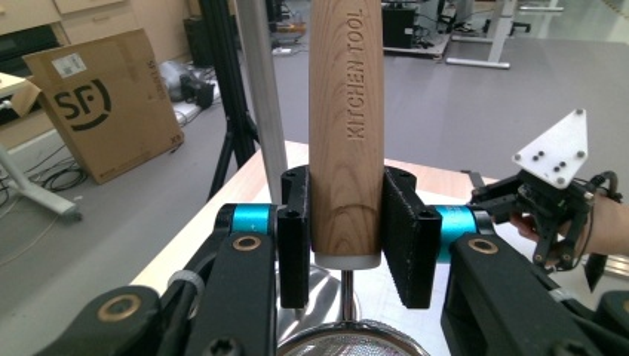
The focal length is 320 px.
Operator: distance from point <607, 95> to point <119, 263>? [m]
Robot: Roughly 3.17 m.
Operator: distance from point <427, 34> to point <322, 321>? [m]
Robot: Roughly 3.50 m.
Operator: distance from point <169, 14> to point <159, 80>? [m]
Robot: Roughly 1.47 m.
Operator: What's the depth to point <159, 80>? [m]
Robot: Roughly 1.67 m.
